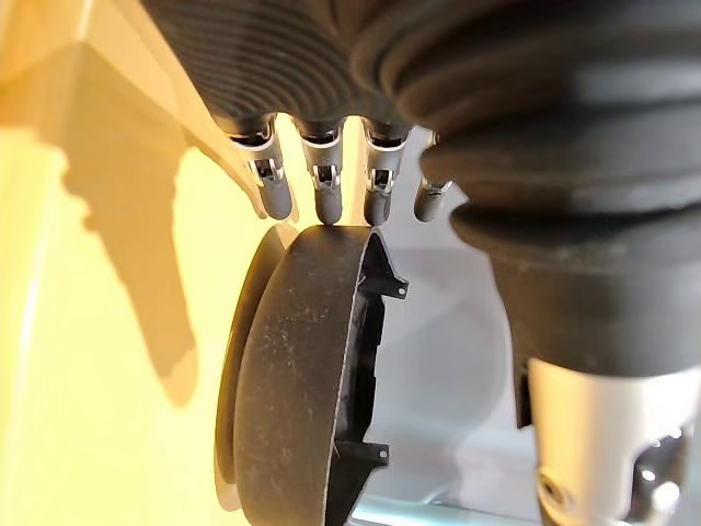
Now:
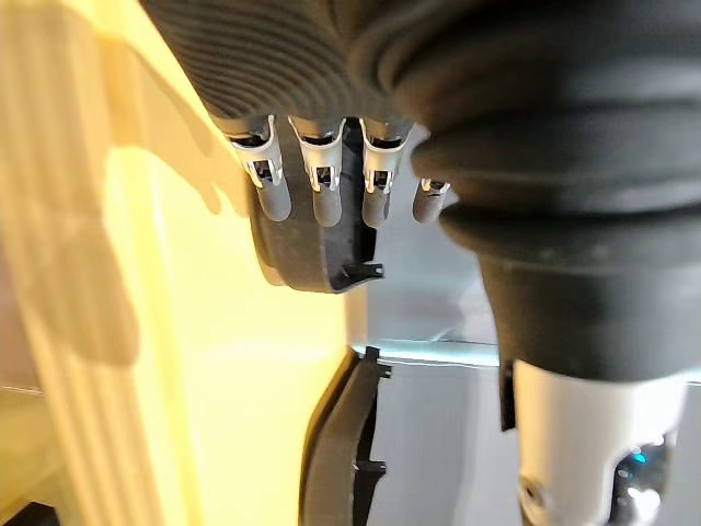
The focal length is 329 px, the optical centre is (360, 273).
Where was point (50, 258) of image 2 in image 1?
out of view
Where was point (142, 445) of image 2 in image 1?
out of view
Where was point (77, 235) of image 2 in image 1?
out of view
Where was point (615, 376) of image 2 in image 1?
on the gripper
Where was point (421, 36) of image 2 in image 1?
on the gripper
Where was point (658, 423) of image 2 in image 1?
on the gripper
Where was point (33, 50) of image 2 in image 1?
out of view
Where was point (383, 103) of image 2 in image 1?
on the gripper
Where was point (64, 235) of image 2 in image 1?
out of view
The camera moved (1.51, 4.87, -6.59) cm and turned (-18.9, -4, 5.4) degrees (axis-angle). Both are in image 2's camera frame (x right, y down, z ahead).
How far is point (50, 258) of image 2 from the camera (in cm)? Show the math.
Same point in image 1: out of view, so can't triangulate
Depth ≈ 10.9 cm
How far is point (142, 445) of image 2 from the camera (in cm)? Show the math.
Same point in image 1: out of view, so can't triangulate
Depth ≈ 12.3 cm
